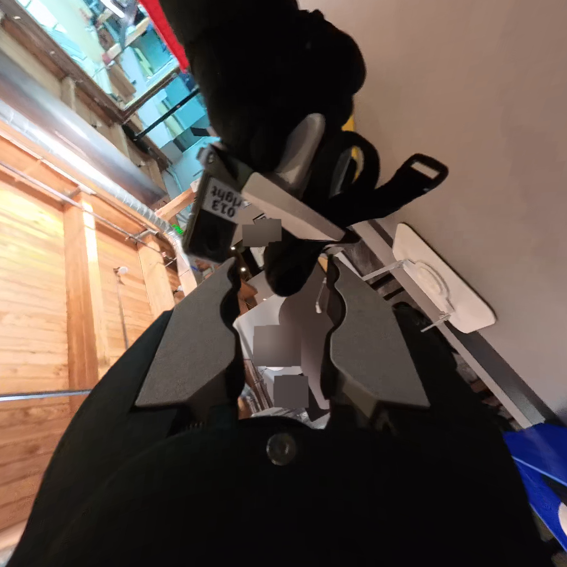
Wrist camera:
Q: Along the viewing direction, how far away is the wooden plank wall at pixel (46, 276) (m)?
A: 2.769 m from the camera.
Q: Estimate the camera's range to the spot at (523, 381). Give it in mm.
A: 398 mm from the camera.
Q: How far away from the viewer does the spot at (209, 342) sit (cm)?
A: Approximately 7.7 cm.
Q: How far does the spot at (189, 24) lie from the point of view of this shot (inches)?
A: It's 5.9 in away.
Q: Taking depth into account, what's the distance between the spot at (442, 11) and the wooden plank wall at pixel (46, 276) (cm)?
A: About 387.4 cm.
